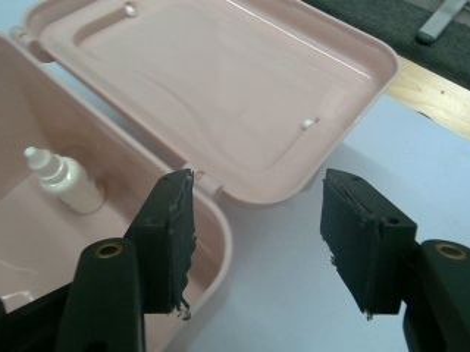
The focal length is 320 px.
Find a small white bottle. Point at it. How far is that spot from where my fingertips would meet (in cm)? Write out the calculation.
Where the fingertips would meet: at (256, 194), depth ≈ 11.2 cm
Small white bottle: at (66, 181), depth ≈ 22.9 cm
Forward = object depth − fingertip depth = 22.9 − 11.2 = 11.7 cm
Right of the fingertips ≈ -12.7 cm
Down from the fingertips ≈ -0.3 cm
Straight-line distance = √(forward² + right² + down²) = √(11.7² + (-12.7)² + (-0.3)²) = 17.3 cm
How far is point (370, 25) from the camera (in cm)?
126.7
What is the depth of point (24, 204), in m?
0.278
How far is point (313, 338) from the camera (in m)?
0.229
